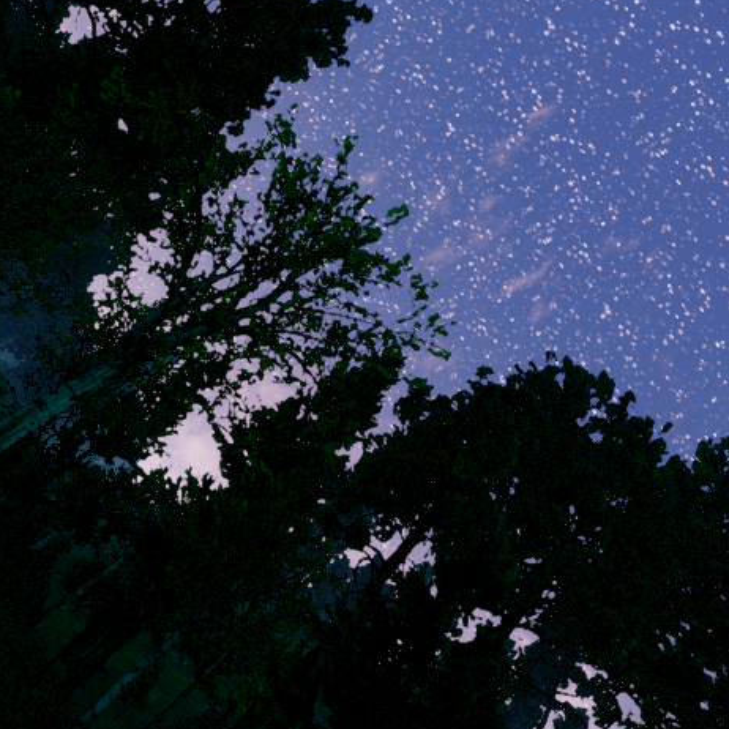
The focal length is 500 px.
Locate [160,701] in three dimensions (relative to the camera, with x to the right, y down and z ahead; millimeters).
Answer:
(-18715, 30448, 50458)

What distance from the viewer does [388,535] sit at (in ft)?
77.5

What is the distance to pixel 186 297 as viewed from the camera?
72.1 feet

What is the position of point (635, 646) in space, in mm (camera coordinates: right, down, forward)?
(14166, 14509, 27891)

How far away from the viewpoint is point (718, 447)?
58734 mm

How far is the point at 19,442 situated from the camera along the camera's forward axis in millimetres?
42520

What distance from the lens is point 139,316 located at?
41.5 metres

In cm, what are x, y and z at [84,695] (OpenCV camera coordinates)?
(-1809, 2104, 3562)

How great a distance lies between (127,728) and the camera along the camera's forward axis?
43330 millimetres

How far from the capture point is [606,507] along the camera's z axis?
3851 cm

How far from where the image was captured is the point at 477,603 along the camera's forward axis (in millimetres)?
17451

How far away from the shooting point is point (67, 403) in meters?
18.7

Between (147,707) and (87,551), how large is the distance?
38.5 meters
